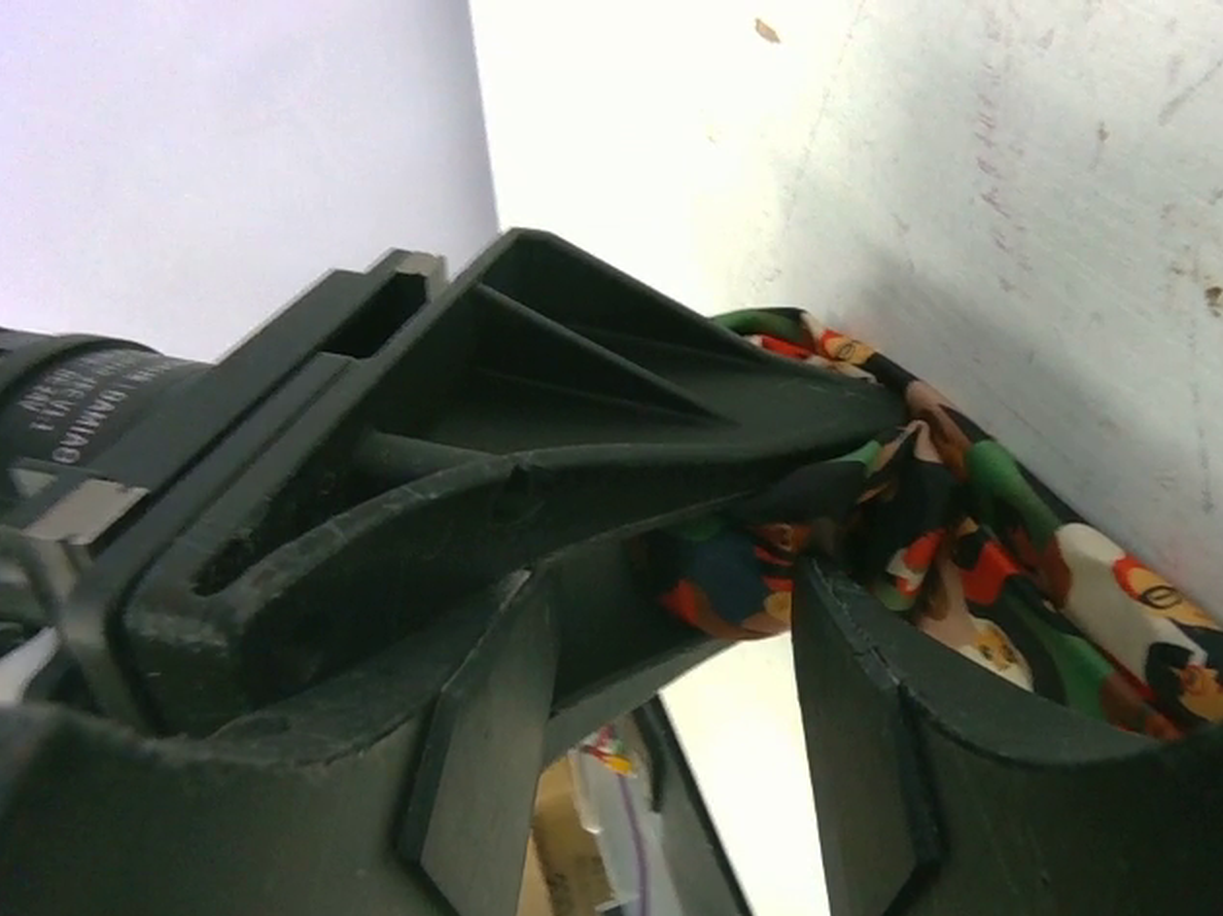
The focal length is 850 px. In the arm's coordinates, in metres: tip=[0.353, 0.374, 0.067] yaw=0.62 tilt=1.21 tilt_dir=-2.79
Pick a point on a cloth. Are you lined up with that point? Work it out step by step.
Cloth: at (965, 566)
Where the gripper would land, going straight down: (709, 559)
Gap right in the picture ≈ 0.023 m
Gap up in the picture ≈ 0.007 m
Picture right, in the arm's axes = (cos(yaw), sin(yaw)) = (cos(0.62), sin(0.62)) = (0.814, 0.581)
Picture up, in the arm's axes = (-sin(yaw), cos(yaw)) = (-0.581, 0.814)
Move = gap right * picture right + gap up * picture up = 0.023 * (0.814, 0.581) + 0.007 * (-0.581, 0.814) = (0.015, 0.019) m
Target = tip + move = (0.353, 0.374) + (0.015, 0.019) = (0.368, 0.393) m
Distance to move = sqrt(0.015^2 + 0.019^2) = 0.024 m
Lined up (within 0.02 m)? 0.024 >= 0.02, so no
